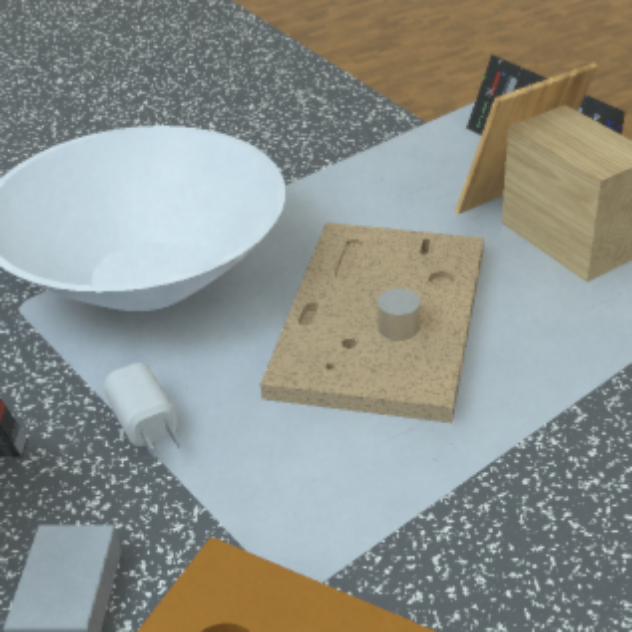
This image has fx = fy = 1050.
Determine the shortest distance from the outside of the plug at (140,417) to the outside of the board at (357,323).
4.6 centimeters
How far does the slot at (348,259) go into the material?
0.3 centimeters
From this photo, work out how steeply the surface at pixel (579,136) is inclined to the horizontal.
0°
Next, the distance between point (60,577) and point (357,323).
21.1 centimeters
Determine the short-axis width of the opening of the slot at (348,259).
1.0 centimeters
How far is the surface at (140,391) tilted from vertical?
89°
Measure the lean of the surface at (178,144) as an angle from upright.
37°
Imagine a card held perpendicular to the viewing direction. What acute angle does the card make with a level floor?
51°
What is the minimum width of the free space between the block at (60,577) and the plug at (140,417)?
4.9 centimeters
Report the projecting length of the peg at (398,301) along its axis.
1.8 centimeters
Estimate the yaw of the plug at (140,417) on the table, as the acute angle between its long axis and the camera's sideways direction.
62°
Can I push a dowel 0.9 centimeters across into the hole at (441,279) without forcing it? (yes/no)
Yes
